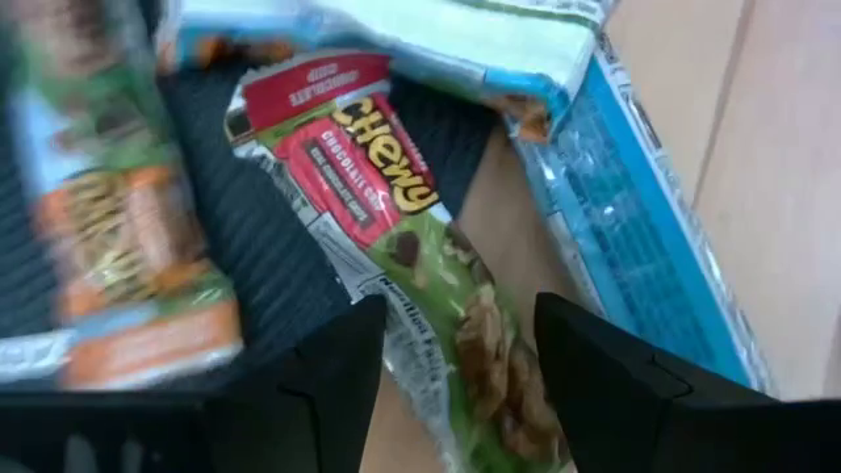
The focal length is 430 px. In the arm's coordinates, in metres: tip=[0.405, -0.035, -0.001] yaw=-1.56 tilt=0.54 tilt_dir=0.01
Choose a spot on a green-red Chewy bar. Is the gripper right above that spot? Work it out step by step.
Green-red Chewy bar: at (400, 256)
Where the gripper would land: (462, 315)
Offset right in the image ≈ -0.015 m
Offset up in the image ≈ 0.012 m
Image right, in the arm's axes = (cos(yaw), sin(yaw)) = (cos(-1.56), sin(-1.56)) = (0.011, -1.000)
Image up, in the arm's axes = (-sin(yaw), cos(yaw)) = (1.000, 0.011)
Move = offset right · image right + offset up · image up = -0.015 · (0.011, -1.000) + 0.012 · (1.000, 0.011) = (0.012, 0.015) m
Target = tip + move = (0.405, -0.035) + (0.012, 0.015) = (0.417, -0.020) m
Distance to move = √(0.012² + 0.015²) = 0.019 m
Lined up (within 0.02 m)? 0.019 < 0.02, so yes
